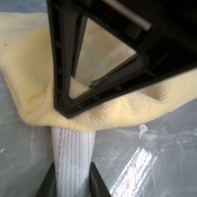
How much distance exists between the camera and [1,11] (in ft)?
0.480

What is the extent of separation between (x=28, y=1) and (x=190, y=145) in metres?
0.258

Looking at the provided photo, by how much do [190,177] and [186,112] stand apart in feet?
0.199

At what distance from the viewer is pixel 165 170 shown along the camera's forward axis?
124mm

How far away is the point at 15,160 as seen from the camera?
89 millimetres

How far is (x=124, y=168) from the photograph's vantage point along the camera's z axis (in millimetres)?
114

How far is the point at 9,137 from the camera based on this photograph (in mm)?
93

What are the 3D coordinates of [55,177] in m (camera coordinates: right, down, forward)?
(-0.028, 0.048, 0.078)

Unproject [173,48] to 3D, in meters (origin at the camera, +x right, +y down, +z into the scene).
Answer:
(0.026, -0.017, 0.051)

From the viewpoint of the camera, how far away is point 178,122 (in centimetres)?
14.9

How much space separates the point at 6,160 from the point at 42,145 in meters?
0.029

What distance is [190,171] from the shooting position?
130mm

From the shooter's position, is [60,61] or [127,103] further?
[127,103]

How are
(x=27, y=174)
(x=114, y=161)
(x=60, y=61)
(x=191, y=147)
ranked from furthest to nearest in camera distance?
(x=191, y=147)
(x=114, y=161)
(x=27, y=174)
(x=60, y=61)

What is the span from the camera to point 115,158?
4.50 inches

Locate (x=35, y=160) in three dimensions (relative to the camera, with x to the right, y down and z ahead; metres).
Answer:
(-0.050, 0.047, 0.093)

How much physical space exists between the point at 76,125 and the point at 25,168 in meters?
0.051

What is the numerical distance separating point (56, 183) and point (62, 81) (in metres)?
0.062

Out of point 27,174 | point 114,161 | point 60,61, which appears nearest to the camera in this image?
point 60,61

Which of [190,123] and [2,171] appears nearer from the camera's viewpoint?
[2,171]

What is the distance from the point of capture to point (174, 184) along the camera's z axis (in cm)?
12.1

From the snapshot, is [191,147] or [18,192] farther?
[191,147]
